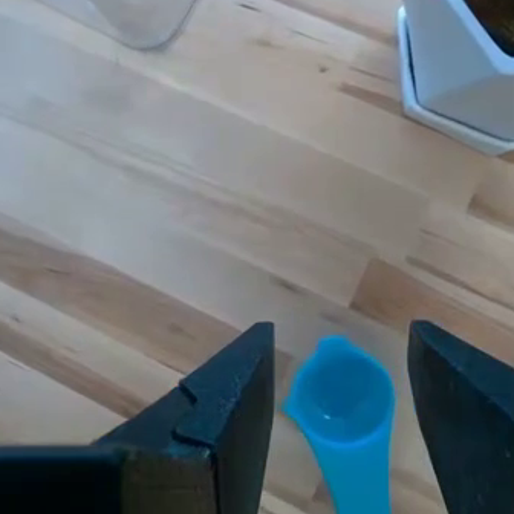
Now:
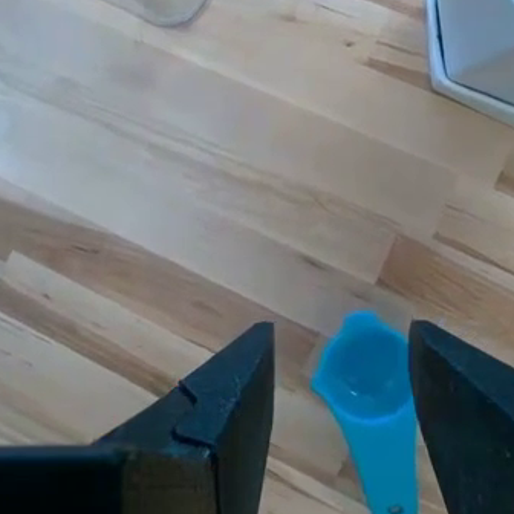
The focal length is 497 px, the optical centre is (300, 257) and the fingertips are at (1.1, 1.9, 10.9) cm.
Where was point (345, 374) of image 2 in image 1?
[318, 398]
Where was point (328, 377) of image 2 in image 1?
[300, 400]
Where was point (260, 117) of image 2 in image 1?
[236, 140]
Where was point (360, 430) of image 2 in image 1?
[333, 454]
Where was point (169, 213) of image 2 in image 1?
[144, 235]
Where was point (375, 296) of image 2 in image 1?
[349, 319]
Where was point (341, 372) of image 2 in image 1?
[314, 396]
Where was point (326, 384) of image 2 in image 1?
[299, 408]
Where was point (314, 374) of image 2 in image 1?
[287, 396]
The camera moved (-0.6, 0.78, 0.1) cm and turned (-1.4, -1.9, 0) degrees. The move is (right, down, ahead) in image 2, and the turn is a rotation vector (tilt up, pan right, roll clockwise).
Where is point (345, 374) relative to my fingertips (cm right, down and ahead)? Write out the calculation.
Same point in image 1: (318, 398)
Lens distortion: small, but the shift is too small to rely on once the turn is undone
Depth: about 31.1 cm
Right of the camera = (x - centre x) * depth / focal length = (345 - 300) * 31.1 / 497 = 2.8 cm
Down from the camera = (y - centre y) * depth / focal length = (374 - 257) * 31.1 / 497 = 7.3 cm
Offset = (right, down, depth) - fingertips = (2.8, 7.3, 31.1) - (1.1, 1.9, 10.9) = (1.7, 5.4, 20.2) cm
Would closing now pinch that exact spot? no
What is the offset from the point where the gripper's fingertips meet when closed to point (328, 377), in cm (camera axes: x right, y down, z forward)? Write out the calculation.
Same point in image 1: (300, 400)
Lens distortion: small, but the shift is too small to rely on once the turn is undone
Depth: about 30.4 cm
Right of the camera = (x - centre x) * depth / focal length = (328 - 300) * 30.4 / 497 = 1.7 cm
Down from the camera = (y - centre y) * depth / focal length = (377 - 257) * 30.4 / 497 = 7.3 cm
Offset = (right, down, depth) - fingertips = (1.7, 7.3, 30.4) - (1.1, 1.9, 10.9) = (0.6, 5.4, 19.5) cm
Would closing now pinch that exact spot? no
